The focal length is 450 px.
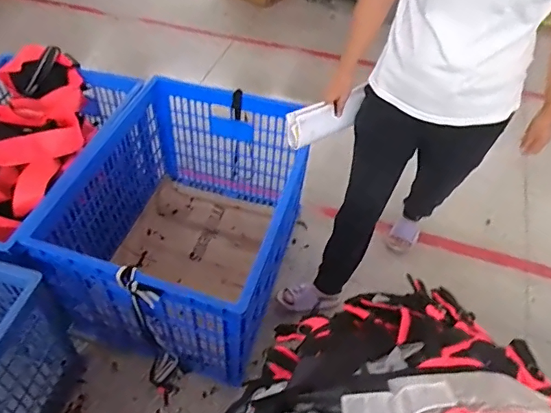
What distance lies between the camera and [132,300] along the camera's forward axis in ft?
3.692

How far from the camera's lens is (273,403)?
66.5 centimetres

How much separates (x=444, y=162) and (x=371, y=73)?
1.138 ft

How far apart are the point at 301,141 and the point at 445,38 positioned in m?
0.420

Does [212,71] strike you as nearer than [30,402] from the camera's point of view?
No

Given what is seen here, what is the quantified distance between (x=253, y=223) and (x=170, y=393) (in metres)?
0.707

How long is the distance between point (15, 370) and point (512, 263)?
1.671m

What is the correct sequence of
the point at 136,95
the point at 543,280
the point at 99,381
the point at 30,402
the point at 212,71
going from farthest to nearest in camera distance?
the point at 212,71 > the point at 543,280 > the point at 136,95 > the point at 99,381 > the point at 30,402

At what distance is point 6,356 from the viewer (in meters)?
0.978

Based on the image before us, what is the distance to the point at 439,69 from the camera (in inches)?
41.83

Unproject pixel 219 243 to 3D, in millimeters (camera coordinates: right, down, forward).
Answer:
(-217, 140, 1713)

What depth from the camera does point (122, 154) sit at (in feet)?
4.916

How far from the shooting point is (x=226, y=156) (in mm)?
1792

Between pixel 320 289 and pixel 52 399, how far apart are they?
0.903m

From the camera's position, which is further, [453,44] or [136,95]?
[136,95]

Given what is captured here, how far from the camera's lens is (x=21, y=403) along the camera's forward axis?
1061 millimetres

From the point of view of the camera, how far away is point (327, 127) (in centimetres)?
128.5

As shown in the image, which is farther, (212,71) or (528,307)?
(212,71)

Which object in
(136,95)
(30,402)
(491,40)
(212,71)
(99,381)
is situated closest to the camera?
(491,40)

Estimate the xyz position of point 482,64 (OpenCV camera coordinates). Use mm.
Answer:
(439, -304, 1028)

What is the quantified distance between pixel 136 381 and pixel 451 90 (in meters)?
1.172

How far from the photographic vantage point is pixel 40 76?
1.550 metres

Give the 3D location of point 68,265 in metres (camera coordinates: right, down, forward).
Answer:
(-0.534, 0.153, 1.116)
